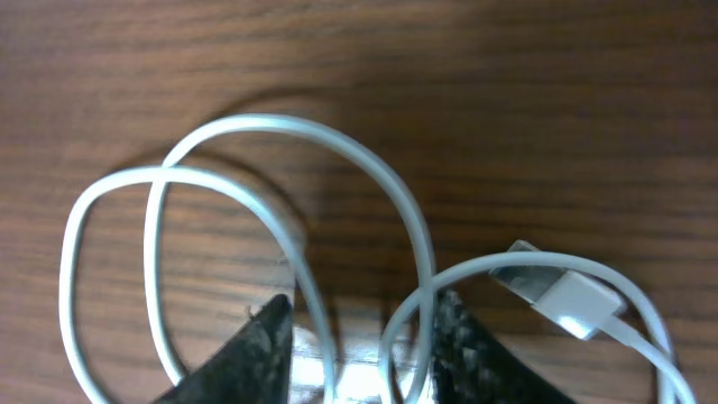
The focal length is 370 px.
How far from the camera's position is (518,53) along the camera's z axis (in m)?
0.08

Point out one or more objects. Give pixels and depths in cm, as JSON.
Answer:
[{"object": "white connector", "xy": [567, 300], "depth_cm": 8.9}]

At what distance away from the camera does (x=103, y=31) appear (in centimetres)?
10.4

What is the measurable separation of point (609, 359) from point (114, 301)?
0.14 metres

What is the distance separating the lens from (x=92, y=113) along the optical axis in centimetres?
10.8

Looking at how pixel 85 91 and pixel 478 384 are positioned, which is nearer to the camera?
pixel 478 384

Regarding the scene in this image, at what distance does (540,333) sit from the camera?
0.09 meters

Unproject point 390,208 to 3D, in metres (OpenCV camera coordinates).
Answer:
(0.009, 0.002, 0.095)

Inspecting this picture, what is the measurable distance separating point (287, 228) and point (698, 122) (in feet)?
0.33

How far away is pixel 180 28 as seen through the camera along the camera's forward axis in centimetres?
9.9

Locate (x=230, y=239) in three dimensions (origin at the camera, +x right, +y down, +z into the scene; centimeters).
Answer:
(-3.6, 1.1, 10.5)

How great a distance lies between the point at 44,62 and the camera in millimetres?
109

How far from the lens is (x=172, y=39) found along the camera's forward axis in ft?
0.33

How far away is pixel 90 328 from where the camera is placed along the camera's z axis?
4.72 inches

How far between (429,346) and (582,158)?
0.06 metres

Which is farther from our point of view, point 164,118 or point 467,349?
point 164,118
